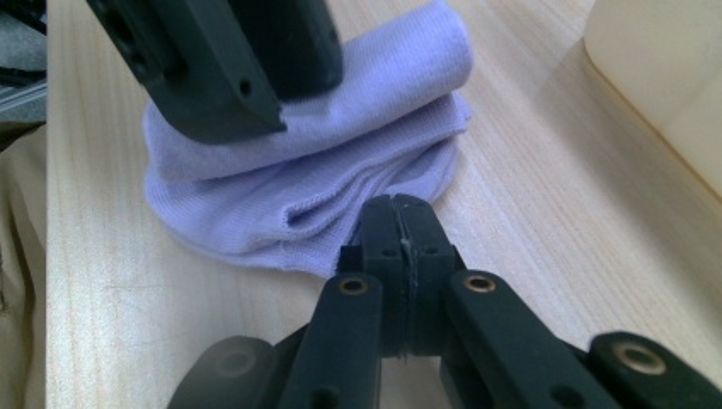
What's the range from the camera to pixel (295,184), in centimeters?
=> about 9.4 centimeters
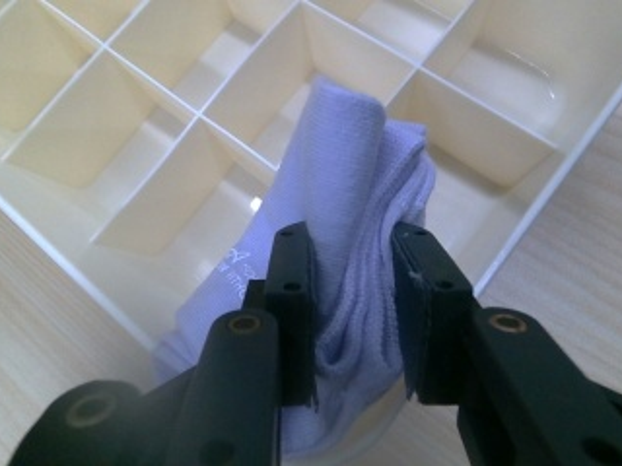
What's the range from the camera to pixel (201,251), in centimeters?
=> about 20.0 centimeters
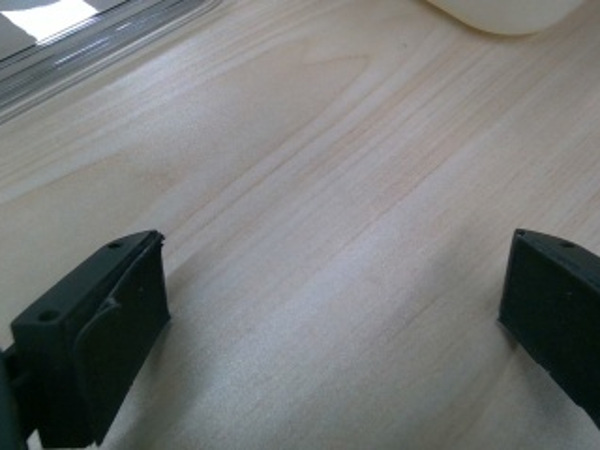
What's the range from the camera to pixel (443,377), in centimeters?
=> about 9.4 centimeters
